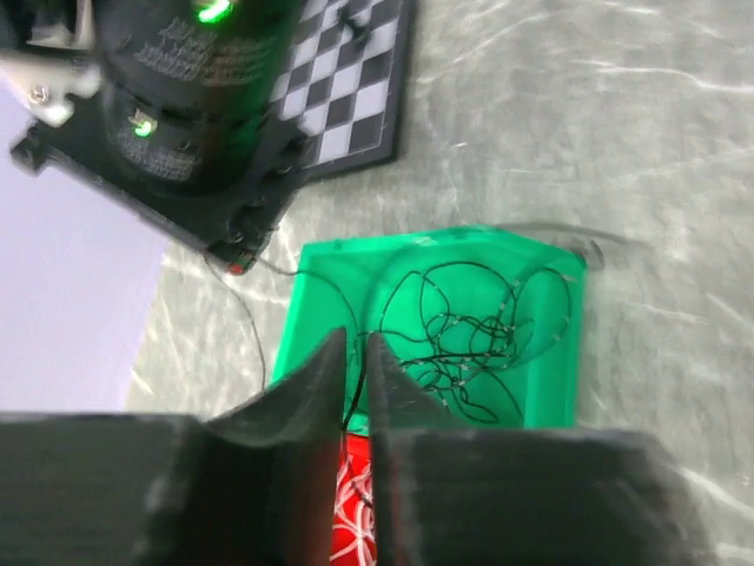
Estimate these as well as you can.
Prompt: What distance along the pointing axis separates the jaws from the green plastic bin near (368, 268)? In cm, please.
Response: Around 13.6 cm.

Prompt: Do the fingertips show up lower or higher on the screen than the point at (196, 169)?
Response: Lower.

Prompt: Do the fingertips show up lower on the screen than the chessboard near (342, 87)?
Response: Yes.

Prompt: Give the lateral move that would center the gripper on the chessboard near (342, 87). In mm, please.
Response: Left by 32 mm.

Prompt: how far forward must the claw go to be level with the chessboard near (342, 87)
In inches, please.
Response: Around 14.3 in.

